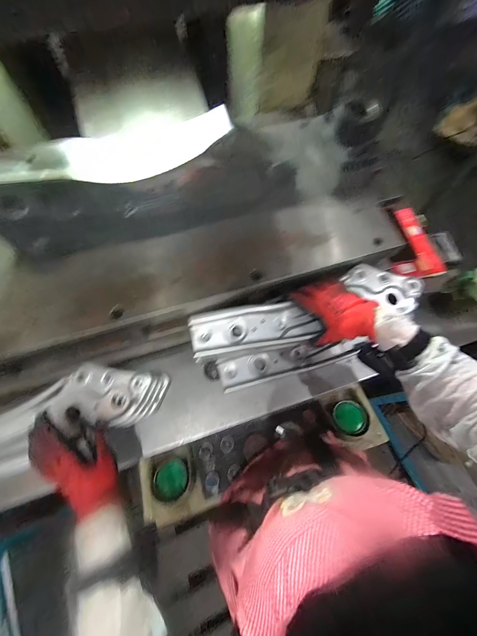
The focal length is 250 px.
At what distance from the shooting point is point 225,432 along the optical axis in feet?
1.93

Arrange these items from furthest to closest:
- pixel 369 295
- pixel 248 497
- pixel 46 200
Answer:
pixel 369 295, pixel 248 497, pixel 46 200

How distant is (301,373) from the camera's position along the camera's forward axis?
52.0 cm

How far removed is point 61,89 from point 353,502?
1.31 meters

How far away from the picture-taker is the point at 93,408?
43.8 cm

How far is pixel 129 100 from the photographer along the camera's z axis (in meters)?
0.91

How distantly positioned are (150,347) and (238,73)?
0.90 metres

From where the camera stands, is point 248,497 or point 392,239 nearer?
point 248,497

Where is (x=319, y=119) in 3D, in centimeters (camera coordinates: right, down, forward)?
(16.0, -39.5, 50.6)

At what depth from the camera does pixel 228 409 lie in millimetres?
500

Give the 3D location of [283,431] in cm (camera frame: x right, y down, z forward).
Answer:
(10.4, 26.1, 58.2)

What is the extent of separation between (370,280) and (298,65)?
2.495ft

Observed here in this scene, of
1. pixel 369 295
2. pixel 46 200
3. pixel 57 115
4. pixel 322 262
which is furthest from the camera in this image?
pixel 57 115

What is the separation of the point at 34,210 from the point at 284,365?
0.49 m

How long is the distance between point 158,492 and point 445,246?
0.88 m

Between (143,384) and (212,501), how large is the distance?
0.993 ft

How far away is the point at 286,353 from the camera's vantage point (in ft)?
1.70

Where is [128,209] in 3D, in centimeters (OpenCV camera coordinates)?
(-18.0, -17.7, 41.5)

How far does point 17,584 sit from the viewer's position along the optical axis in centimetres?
61.9

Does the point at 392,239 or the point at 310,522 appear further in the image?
the point at 392,239

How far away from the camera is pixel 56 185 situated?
0.36 meters

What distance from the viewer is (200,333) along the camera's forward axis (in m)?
0.47
